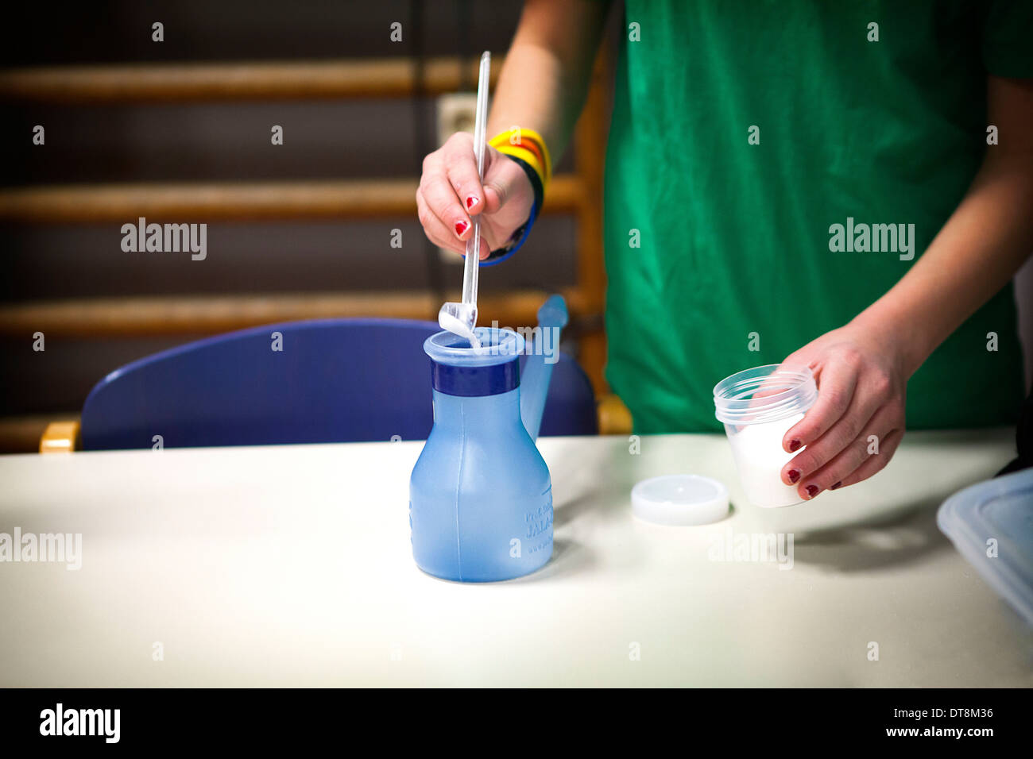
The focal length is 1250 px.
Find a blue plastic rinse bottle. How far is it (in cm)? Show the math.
Position in the image: (485, 456)
Edge pixels: (471, 580), (500, 330)
Span in the image = sqrt((500 - 471)^2 + (580 - 330)^2) = 252 px
Physical span: about 13.8 cm
Distance from the camera = focal length * physical span / span in the image = 1250 * 13.8 / 252 = 68.5 cm
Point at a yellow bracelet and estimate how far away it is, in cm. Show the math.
Position in the image: (526, 150)
Edge pixels: (500, 132), (551, 171)
Span in the image = sqrt((551 - 500)^2 + (171 - 132)^2) = 64 px
Physical span: about 4.3 cm
Distance from the camera = focal length * physical span / span in the image = 1250 * 4.3 / 64 = 84.0 cm
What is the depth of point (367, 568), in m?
0.73
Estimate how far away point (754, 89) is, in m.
0.90
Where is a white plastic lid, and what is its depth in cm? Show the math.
Position in the image: (680, 500)
Edge pixels: (631, 498), (727, 501)
Span in the image = sqrt((727 - 631)^2 + (501 - 498)^2) = 96 px
Physical span: about 6.0 cm
Distance from the camera = focal length * physical span / span in the image = 1250 * 6.0 / 96 = 78.1 cm
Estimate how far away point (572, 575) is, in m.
0.71
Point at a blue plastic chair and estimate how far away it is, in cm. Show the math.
Position in the image: (292, 390)
Edge pixels: (86, 402), (586, 377)
Span in the image = sqrt((586 - 86)^2 + (402 - 377)^2) = 501 px
Physical span: about 39.6 cm
Distance from the camera = focal length * physical span / span in the image = 1250 * 39.6 / 501 = 98.8 cm
